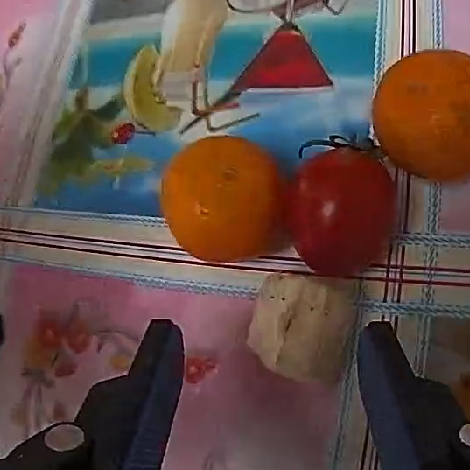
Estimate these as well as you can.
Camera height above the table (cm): 14.8
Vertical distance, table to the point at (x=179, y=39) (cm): 0.0
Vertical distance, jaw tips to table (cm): 1.9
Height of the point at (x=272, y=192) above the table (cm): 2.2
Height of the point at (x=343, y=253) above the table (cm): 2.1
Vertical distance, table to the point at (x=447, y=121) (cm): 2.7
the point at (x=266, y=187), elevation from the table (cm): 2.4
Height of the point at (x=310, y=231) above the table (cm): 2.4
